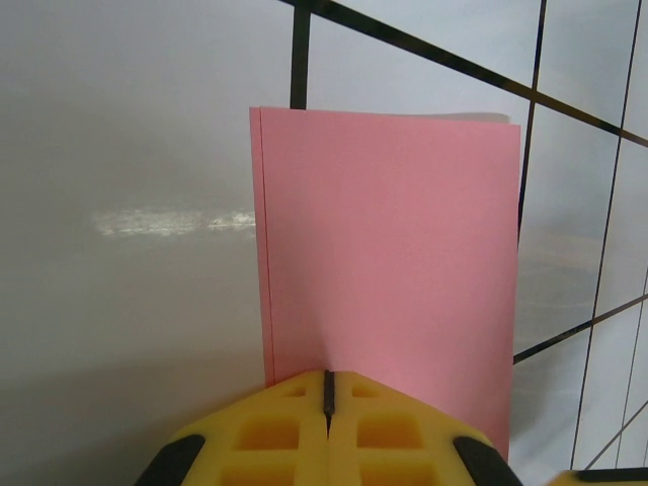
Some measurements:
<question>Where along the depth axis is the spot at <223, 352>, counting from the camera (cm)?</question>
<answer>Its depth is about 7.8cm.</answer>
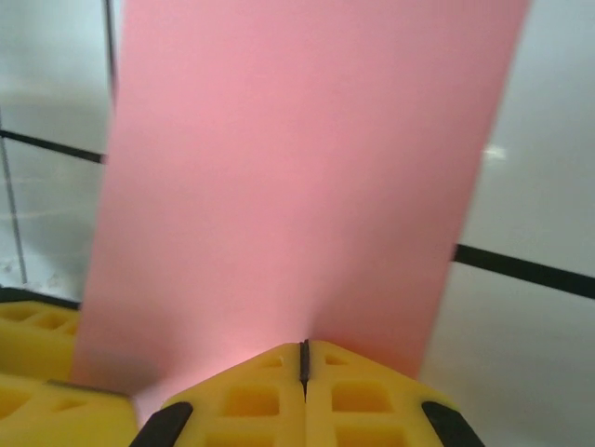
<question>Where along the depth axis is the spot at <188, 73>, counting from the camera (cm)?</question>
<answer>Its depth is about 10.2cm.</answer>
